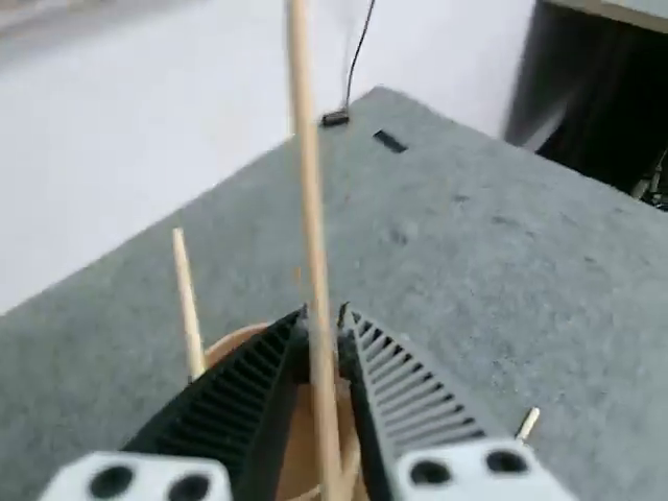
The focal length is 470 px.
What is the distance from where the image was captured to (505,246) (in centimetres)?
47.8

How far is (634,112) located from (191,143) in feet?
3.41

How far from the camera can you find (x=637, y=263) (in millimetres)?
462

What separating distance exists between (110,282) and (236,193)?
0.530 ft

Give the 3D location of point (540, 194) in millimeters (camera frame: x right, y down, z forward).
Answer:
(229, -61, 527)

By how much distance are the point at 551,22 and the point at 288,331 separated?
119.9 cm

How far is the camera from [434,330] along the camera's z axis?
413 mm

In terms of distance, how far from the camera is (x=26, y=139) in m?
0.36

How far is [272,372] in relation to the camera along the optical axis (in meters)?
0.11

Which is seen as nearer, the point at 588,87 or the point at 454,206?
the point at 454,206

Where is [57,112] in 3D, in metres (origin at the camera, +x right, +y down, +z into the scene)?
(-0.218, -0.108, 0.372)

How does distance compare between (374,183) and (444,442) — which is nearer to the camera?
(444,442)

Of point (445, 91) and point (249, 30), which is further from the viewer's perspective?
point (445, 91)

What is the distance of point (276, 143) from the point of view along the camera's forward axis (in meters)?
0.58

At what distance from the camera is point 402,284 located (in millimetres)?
447

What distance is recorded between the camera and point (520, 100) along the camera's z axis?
1.17 metres

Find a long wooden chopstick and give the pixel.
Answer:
[304, 157]

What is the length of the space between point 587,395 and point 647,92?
933mm
